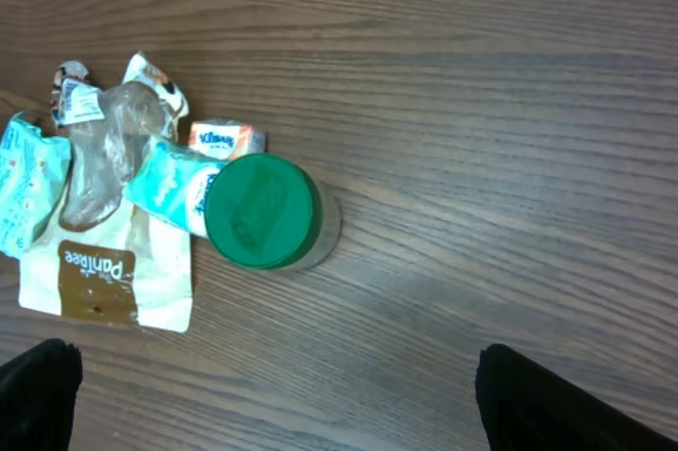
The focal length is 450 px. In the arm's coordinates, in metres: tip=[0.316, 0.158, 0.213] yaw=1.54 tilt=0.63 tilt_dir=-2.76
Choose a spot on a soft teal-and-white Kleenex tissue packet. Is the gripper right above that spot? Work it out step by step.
Soft teal-and-white Kleenex tissue packet: pixel (25, 180)
Spot straight below the gripper: (377, 297)
Gap right in the picture ≈ -0.293 m
Gap up in the picture ≈ 0.091 m
Picture right, in the arm's axes = (cos(yaw), sin(yaw)) = (cos(1.54), sin(1.54)) = (0.031, 1.000)
Picture up, in the arm's axes = (-sin(yaw), cos(yaw)) = (-1.000, 0.031)
Move = gap right × picture right + gap up × picture up = -0.293 × (0.031, 1.000) + 0.091 × (-1.000, 0.031) = (-0.100, -0.290) m
Target = tip + move = (0.316, 0.158) + (-0.100, -0.290) = (0.216, -0.132) m
Length of the move = √((-0.100)² + (-0.290)²) = 0.307 m
Lined up (within 0.02 m)? 0.307 ≥ 0.02, so no
